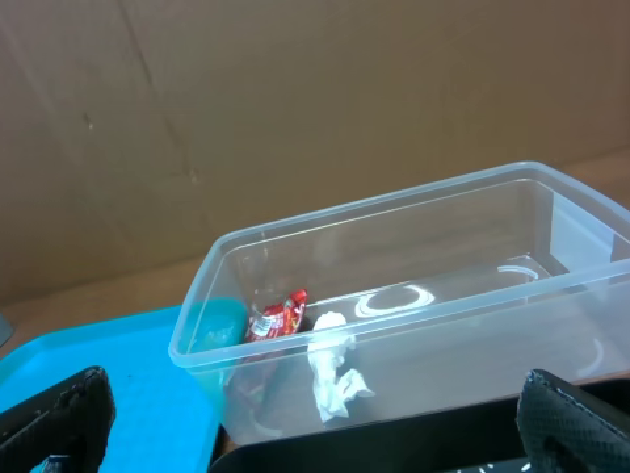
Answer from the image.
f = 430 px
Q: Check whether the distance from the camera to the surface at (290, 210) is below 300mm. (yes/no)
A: no
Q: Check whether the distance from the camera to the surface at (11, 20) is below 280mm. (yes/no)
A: no
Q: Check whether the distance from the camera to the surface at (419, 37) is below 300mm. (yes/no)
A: no
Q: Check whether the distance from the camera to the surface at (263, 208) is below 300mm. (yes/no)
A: no
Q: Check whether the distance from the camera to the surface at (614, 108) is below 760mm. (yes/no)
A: yes
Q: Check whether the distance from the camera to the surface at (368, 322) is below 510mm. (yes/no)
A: yes
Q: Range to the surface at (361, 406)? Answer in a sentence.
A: It's about 296mm away.
